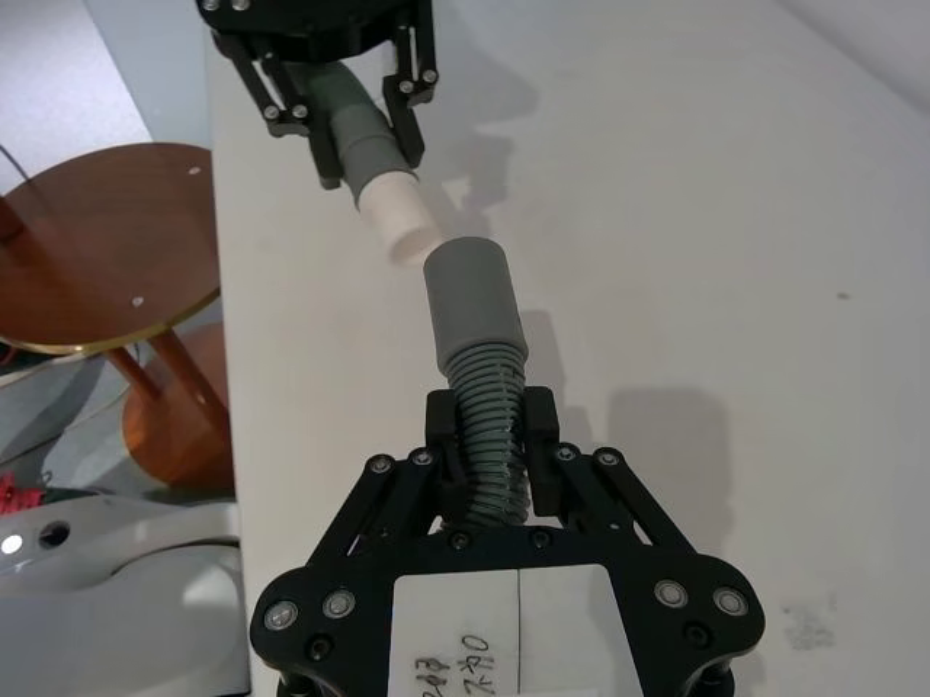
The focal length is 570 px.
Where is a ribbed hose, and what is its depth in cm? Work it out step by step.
Location: (486, 371)
Endpoints: (460, 435), (521, 433)
Span in pixels = √((521 − 460)² + (435 − 433)²) = 61 px
Actual span ≈ 1.8 cm
Distance from the camera = focal length × actual span ÷ span in pixels = 570 × 1.8 ÷ 61 = 16.8 cm
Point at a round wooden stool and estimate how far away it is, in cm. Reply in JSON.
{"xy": [108, 238], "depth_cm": 69.1}
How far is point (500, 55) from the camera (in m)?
0.501
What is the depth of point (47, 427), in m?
1.139
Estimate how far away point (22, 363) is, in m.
1.256
